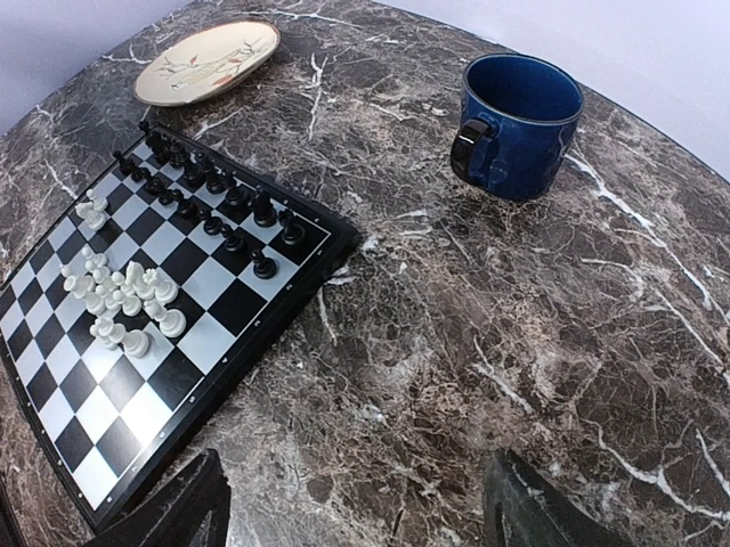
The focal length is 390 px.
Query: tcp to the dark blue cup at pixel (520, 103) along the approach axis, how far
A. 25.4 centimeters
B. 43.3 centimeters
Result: A.
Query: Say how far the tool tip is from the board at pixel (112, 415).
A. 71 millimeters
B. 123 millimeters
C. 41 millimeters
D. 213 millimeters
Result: D.
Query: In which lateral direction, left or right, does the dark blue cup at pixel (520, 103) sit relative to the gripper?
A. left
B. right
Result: B.
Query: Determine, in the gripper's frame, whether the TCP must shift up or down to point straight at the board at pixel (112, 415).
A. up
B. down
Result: B.
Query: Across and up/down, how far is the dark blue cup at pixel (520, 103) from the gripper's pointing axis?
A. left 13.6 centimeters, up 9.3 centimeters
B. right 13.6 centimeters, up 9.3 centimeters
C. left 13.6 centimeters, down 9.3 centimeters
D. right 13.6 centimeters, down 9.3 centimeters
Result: B.
